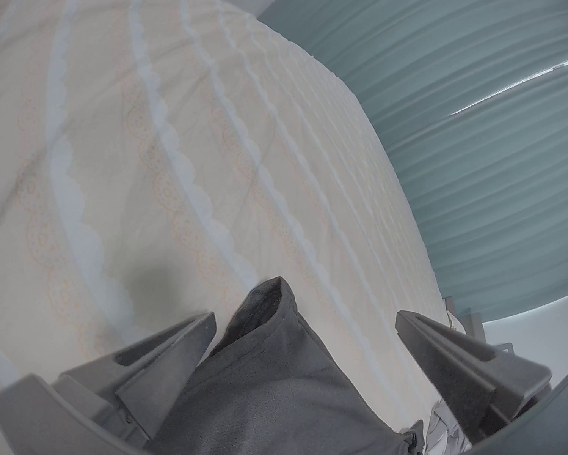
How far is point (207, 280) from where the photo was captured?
0.117m

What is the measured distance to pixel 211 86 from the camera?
0.168 meters

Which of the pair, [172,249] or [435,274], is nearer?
[172,249]

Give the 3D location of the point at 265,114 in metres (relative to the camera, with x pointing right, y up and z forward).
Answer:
(-0.024, 0.138, 0.221)

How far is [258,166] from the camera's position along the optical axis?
0.185 metres

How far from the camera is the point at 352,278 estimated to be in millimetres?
239

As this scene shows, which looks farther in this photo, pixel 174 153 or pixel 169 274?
pixel 174 153

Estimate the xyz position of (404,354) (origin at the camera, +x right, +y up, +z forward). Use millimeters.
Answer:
(222, -243, 293)

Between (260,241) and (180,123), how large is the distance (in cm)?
11.4

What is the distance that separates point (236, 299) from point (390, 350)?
0.914 ft

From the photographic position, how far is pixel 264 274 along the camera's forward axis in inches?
5.90

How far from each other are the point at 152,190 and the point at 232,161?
74 millimetres

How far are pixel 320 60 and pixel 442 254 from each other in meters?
1.702

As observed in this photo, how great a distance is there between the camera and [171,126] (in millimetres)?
128

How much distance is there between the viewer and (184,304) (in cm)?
10.2

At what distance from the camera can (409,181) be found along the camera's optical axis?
1.137 metres

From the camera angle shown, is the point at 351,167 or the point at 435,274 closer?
the point at 351,167

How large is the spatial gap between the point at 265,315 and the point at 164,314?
0.066m

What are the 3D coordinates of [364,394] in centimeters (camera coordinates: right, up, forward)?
(9.0, -20.0, 17.9)

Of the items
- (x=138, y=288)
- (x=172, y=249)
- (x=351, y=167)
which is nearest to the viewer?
(x=138, y=288)

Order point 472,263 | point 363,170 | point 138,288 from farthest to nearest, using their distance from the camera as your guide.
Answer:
point 472,263 > point 363,170 > point 138,288

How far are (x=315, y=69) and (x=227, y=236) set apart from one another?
24.02 inches

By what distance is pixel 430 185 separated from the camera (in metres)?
1.068
